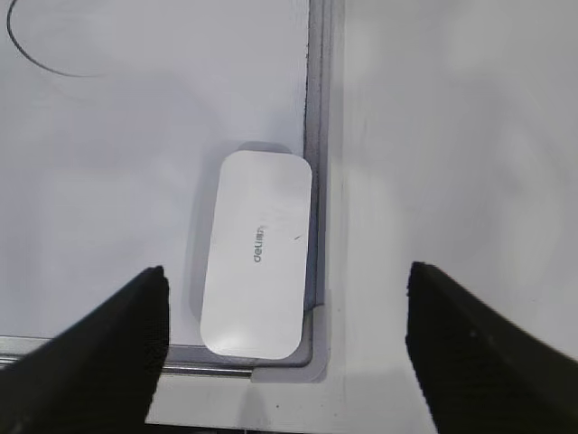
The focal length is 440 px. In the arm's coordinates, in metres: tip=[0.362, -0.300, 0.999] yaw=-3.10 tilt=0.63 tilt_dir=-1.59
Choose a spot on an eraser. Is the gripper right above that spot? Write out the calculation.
Eraser: at (256, 253)
Going straight down, the gripper lands at: (271, 293)
Offset right in the image ≈ -0.010 m
Offset up in the image ≈ 0.024 m
Image right, in the arm's axes = (cos(yaw), sin(yaw)) = (cos(-3.10), sin(-3.10)) = (-0.999, -0.042)
Image up, in the arm's axes = (-sin(yaw), cos(yaw)) = (0.042, -0.999)
Move = offset right · image right + offset up · image up = -0.010 · (-0.999, -0.042) + 0.024 · (0.042, -0.999) = (0.011, -0.024) m
Target = tip + move = (0.362, -0.300) + (0.011, -0.024) = (0.373, -0.324) m
Length of the move = √(0.011² + (-0.024)²) = 0.026 m
Lined up (within 0.02 m)? 0.026 ≥ 0.02, so no
